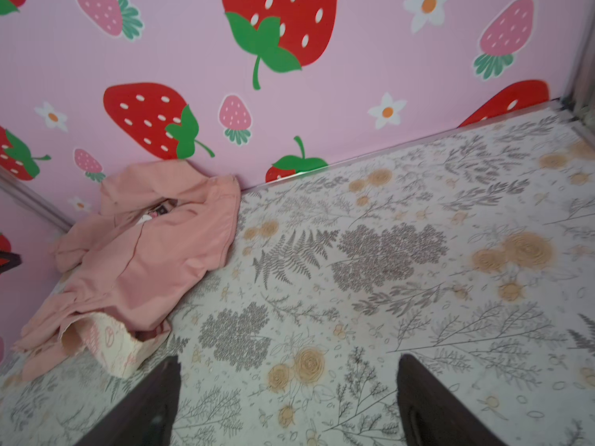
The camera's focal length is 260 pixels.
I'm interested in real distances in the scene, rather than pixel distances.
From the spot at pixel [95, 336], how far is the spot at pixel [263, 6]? ~22.0 inches
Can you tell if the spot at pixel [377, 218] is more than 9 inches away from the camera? yes
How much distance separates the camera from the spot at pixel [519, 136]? ~16.1 inches
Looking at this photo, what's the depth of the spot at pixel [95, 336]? ~17.1 inches
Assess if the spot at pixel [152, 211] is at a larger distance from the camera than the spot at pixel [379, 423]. yes
